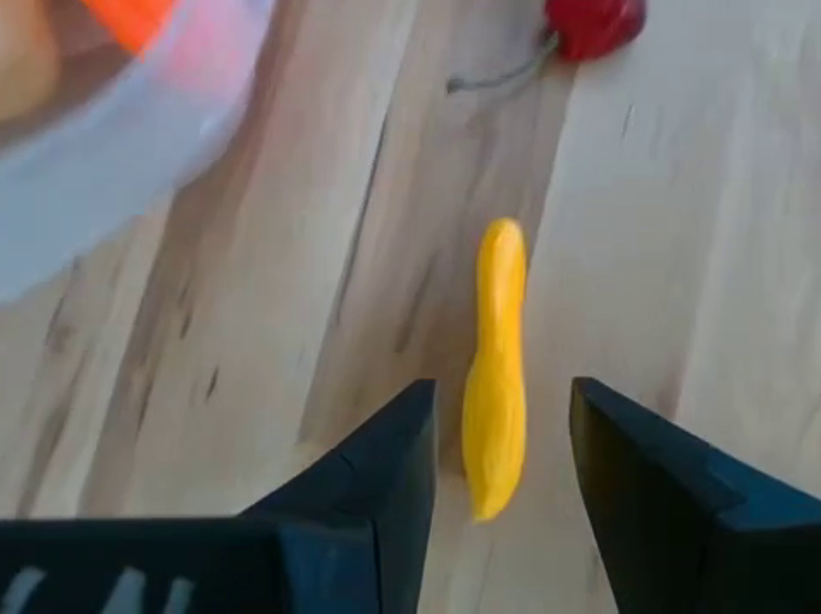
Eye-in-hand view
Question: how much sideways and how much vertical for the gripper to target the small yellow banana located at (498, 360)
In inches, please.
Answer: left 0.1 and up 0.1

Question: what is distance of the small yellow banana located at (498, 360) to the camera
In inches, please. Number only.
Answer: 4.7

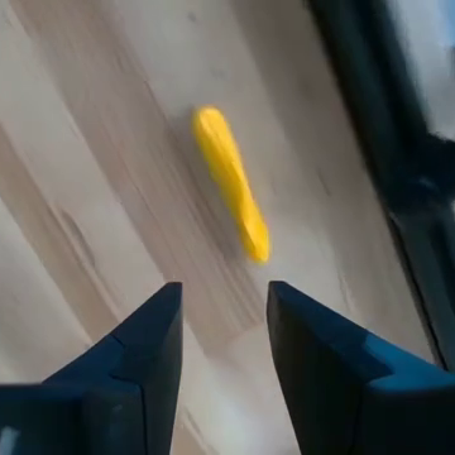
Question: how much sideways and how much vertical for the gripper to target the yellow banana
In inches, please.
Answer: right 0.2 and up 0.6

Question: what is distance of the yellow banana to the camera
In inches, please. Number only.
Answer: 6.6

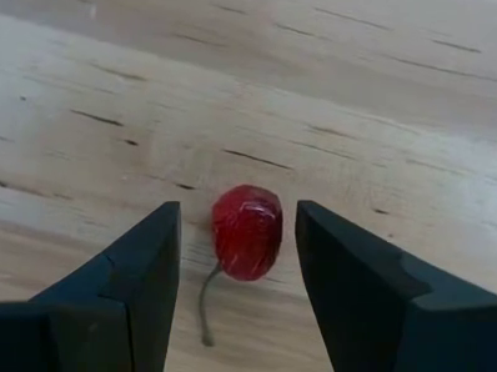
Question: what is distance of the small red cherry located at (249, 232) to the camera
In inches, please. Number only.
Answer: 4.0

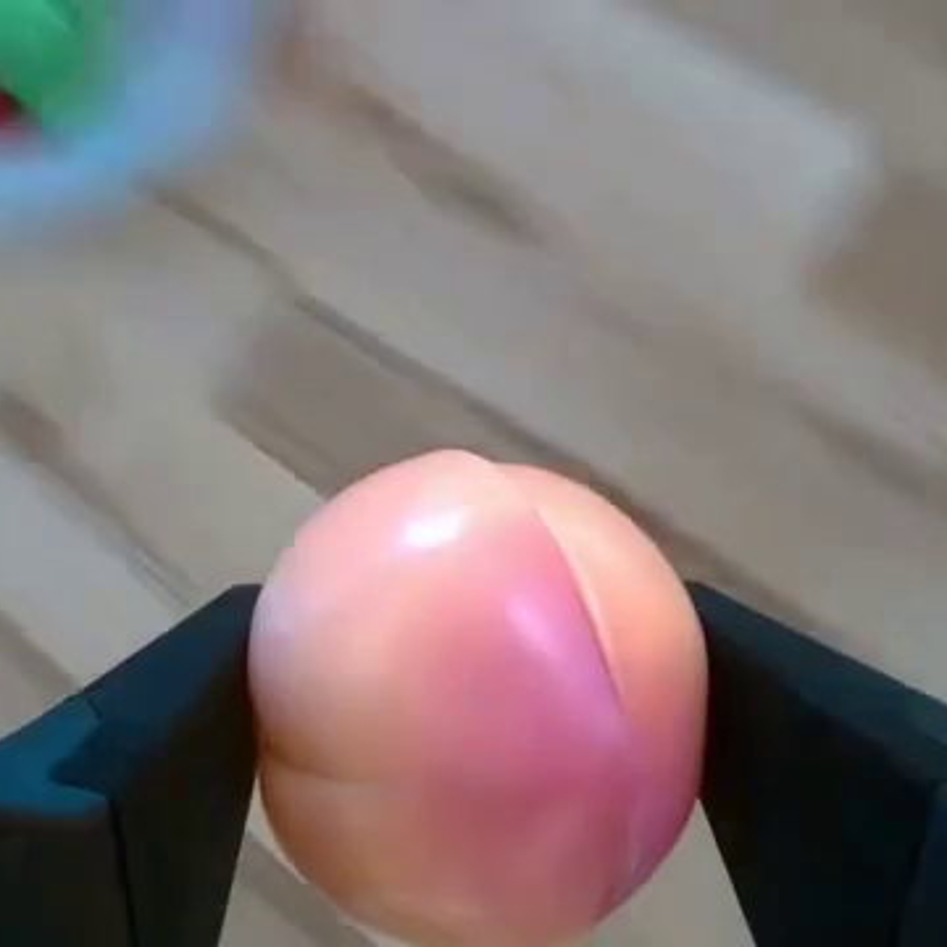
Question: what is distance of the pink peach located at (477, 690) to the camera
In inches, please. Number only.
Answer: 3.1

